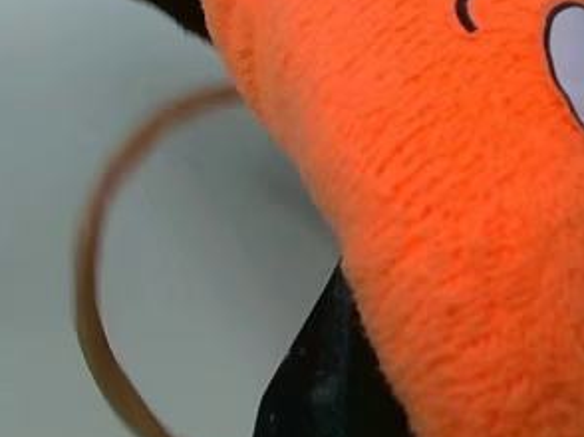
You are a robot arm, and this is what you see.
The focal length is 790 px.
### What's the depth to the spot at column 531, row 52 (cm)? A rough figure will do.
About 6 centimeters

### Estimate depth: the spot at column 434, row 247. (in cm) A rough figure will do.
About 6 centimeters

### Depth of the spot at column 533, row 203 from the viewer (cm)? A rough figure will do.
About 6 centimeters

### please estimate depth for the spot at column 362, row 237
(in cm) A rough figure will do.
About 7 centimeters

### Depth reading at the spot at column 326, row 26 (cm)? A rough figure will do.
About 8 centimeters

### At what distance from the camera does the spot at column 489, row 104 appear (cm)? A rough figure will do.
About 6 centimeters

